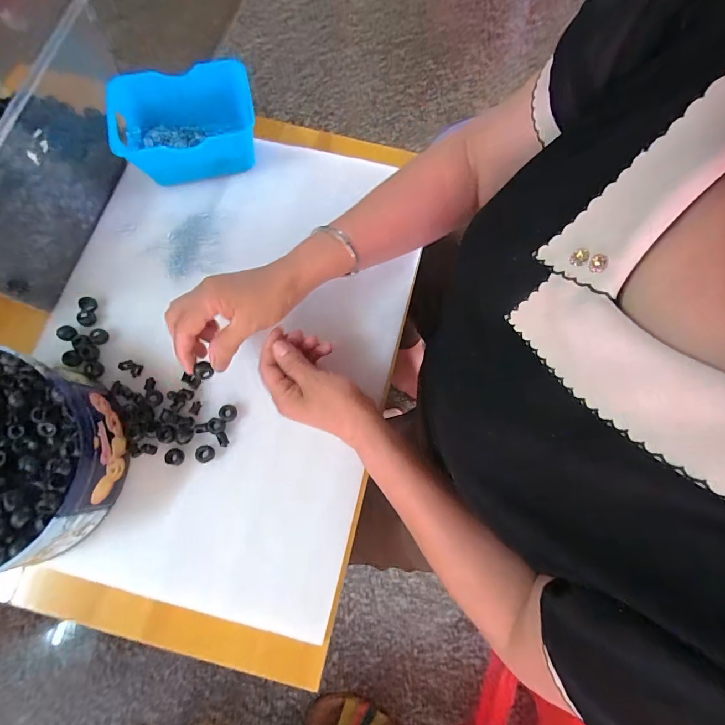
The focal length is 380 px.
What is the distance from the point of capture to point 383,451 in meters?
0.34

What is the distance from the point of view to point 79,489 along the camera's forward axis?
31.8 cm

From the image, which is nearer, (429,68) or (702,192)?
(702,192)

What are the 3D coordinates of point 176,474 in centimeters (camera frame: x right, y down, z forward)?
(-18.2, 10.9, 37.5)

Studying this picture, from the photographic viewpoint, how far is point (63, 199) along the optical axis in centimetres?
40.4

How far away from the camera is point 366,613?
80.7cm

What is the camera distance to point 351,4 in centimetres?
120.5

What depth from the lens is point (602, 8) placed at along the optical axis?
24.3cm

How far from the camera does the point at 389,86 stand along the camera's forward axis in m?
1.15

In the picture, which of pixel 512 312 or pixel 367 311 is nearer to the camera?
pixel 512 312

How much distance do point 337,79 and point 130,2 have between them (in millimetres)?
842

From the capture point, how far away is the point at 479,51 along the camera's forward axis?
1200 mm

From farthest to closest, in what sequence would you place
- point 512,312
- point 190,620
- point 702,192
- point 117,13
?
point 117,13
point 190,620
point 512,312
point 702,192

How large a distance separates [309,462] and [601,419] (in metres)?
0.28

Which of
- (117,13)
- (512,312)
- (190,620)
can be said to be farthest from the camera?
(117,13)

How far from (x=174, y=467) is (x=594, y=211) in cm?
39.8

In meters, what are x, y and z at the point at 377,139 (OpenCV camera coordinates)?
(0.044, -0.651, 1.116)

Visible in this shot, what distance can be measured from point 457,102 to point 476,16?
1.185 ft

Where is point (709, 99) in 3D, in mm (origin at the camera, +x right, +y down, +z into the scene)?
(149, -113, 164)

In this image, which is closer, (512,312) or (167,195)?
(512,312)

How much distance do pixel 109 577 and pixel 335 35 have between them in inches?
57.05

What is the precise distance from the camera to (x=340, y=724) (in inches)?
29.33

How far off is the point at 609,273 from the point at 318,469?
0.30m
